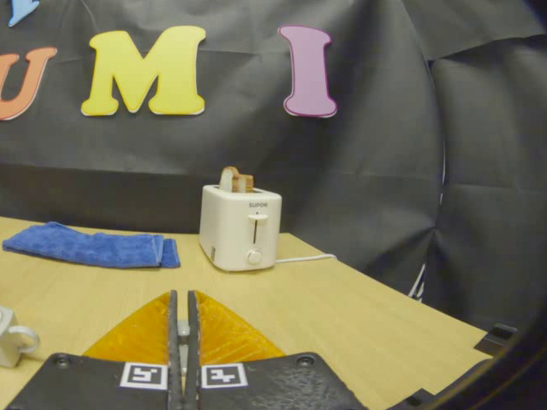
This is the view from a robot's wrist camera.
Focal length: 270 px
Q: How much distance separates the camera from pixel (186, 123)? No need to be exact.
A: 65 cm
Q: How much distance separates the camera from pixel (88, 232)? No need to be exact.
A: 58 cm
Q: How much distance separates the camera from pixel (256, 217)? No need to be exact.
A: 48 cm
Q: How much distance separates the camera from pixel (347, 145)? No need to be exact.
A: 74 cm
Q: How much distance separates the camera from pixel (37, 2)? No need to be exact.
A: 44 cm
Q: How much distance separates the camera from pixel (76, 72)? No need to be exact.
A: 54 cm
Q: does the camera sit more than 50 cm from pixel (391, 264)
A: yes
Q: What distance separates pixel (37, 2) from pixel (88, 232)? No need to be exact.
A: 112 cm
